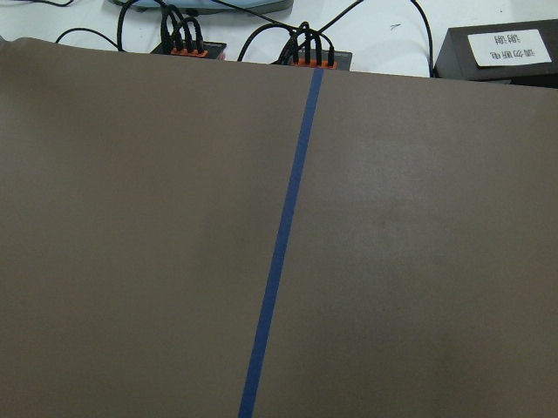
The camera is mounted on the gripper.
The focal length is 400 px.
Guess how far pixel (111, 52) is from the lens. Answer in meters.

About 0.448 m.

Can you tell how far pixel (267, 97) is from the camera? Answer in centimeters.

40.4 cm or so.

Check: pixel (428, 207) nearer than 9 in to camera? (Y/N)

N

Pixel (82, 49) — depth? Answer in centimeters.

I'd estimate 45.3 cm.

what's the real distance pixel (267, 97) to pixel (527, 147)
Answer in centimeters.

Around 24.4 cm.

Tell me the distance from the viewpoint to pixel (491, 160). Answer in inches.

14.0 in or so.

